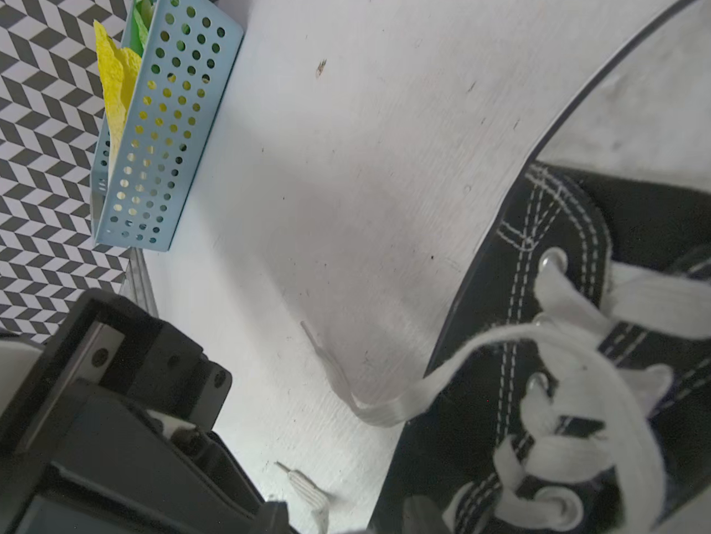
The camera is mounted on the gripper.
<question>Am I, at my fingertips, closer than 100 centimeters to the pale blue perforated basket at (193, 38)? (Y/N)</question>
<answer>Y</answer>
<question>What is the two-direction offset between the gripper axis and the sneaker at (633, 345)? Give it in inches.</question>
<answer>right: 2.8 inches / up: 1.5 inches</answer>
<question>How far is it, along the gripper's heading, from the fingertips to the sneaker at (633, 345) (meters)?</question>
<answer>0.013 meters</answer>
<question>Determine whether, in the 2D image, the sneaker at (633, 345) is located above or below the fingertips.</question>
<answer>above</answer>
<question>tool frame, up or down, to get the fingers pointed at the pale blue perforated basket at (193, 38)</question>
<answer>up</answer>
